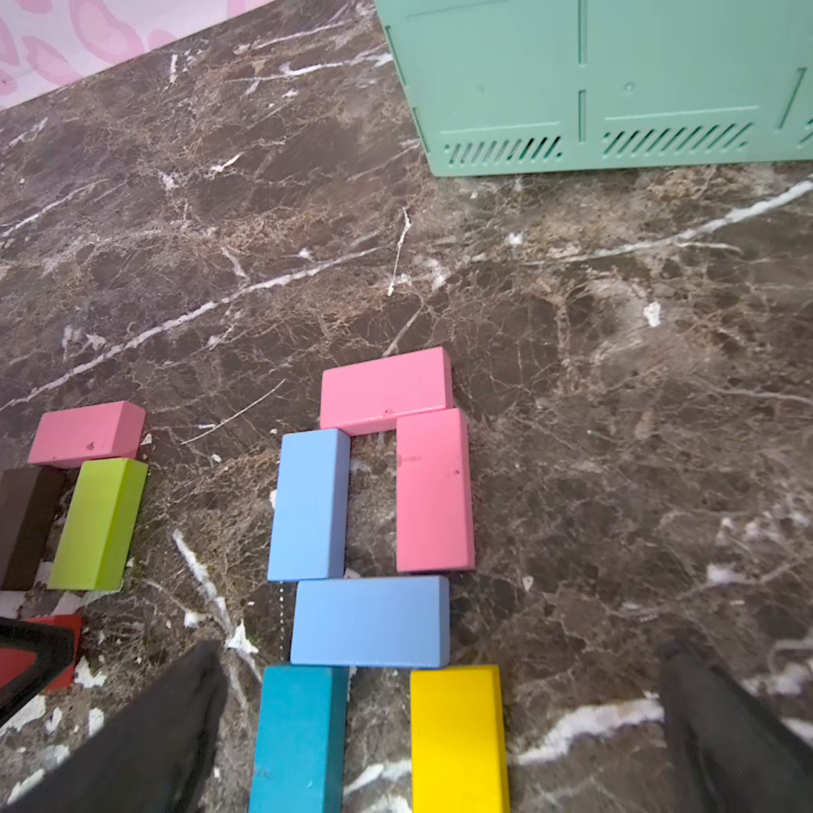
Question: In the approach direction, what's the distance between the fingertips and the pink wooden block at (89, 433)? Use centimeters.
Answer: 15.3 centimeters.

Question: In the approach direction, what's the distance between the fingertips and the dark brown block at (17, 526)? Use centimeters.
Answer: 12.5 centimeters.

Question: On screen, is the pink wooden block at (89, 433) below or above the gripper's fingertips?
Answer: Above.

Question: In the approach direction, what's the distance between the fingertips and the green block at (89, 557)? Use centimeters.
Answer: 10.4 centimeters.

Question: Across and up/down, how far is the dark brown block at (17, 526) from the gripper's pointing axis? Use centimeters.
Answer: Left: 22.5 centimeters, then down: 7.2 centimeters.

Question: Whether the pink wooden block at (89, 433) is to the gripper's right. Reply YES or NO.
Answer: NO.

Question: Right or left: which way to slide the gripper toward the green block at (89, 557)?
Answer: Left.

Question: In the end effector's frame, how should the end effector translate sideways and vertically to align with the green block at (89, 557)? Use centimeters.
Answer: Left: 17.2 centimeters, then down: 7.2 centimeters.

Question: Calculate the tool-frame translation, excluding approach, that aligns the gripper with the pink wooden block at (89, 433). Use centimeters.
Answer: Left: 19.3 centimeters, then down: 3.5 centimeters.

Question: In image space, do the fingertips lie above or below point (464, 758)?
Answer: Above.

